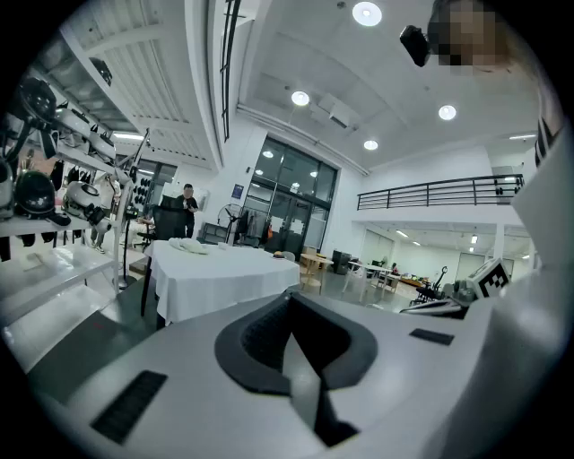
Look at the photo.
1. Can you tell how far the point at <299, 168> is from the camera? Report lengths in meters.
5.075
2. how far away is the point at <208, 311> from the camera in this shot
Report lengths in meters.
0.541
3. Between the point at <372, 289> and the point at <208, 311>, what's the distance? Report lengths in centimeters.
434.7
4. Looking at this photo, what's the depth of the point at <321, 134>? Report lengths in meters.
4.510
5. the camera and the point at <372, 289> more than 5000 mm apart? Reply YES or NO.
NO
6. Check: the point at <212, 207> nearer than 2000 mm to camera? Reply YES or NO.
NO
